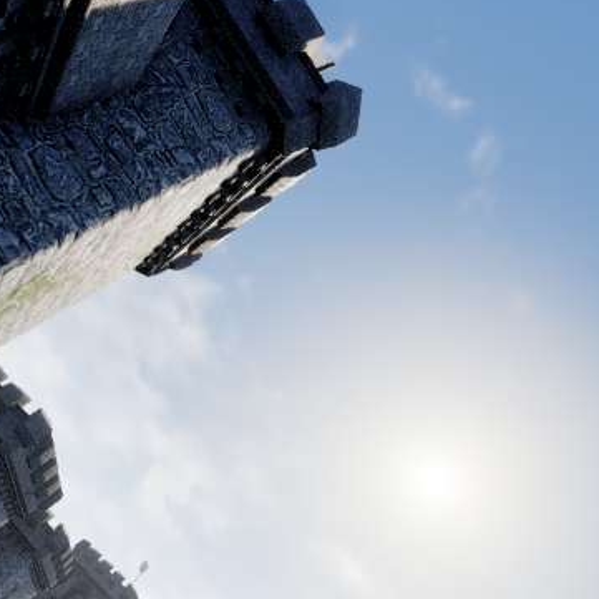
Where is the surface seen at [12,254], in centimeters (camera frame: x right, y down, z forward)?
(-557, -87, 956)

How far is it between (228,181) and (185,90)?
3075 mm

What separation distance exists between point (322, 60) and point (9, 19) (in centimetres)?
1440

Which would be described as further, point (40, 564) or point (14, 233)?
point (40, 564)

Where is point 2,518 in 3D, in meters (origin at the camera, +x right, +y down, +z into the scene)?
(-21.08, 15.50, 33.77)

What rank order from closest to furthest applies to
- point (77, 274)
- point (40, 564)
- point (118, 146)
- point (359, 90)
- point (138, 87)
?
point (118, 146) → point (138, 87) → point (77, 274) → point (359, 90) → point (40, 564)

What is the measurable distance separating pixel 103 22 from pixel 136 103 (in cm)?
322

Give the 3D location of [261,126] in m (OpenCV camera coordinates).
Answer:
(-1.19, -4.69, 14.92)

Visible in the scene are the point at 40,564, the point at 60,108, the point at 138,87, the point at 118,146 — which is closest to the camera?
the point at 60,108

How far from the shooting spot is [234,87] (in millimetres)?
14753

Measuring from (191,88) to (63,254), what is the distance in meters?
5.59

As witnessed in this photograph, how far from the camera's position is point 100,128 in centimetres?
1162

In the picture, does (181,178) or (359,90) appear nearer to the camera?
(181,178)

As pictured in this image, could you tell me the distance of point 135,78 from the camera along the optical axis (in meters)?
12.1

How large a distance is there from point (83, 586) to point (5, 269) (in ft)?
240

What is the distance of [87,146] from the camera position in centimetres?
1126

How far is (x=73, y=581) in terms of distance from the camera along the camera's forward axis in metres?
66.0

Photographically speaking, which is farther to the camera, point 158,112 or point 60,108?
point 158,112

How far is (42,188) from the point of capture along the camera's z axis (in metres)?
10.3

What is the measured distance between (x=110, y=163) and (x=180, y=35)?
15.3ft

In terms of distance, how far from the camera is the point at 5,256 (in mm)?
9452

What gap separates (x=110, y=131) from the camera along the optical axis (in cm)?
1176

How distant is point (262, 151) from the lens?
15.7m
